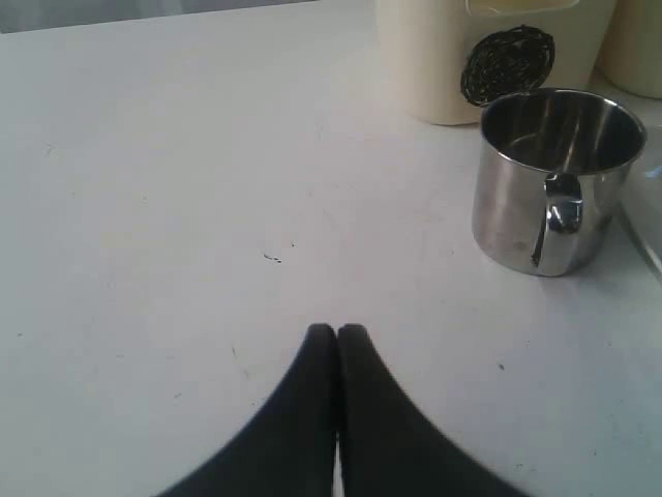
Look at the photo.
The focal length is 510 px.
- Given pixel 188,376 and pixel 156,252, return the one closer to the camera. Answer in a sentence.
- Between pixel 188,376 and pixel 156,252, the one closer to the camera is pixel 188,376.
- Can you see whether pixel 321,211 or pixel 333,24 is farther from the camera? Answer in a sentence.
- Comparing pixel 321,211 with pixel 333,24, the object at greater depth is pixel 333,24.
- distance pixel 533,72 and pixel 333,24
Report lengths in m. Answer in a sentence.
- Pixel 333,24 lies at a distance from pixel 533,72 of about 0.301 m.
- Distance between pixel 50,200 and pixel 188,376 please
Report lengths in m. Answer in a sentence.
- The direct distance between pixel 50,200 and pixel 188,376 works out to 0.219 m.
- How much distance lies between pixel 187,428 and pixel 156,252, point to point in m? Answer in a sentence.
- Pixel 156,252 lies at a distance from pixel 187,428 of about 0.136 m.
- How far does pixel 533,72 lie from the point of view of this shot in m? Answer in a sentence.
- Pixel 533,72 has a depth from the camera of 0.386 m.
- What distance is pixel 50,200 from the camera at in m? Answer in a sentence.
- The estimated depth of pixel 50,200 from the camera is 0.404 m.
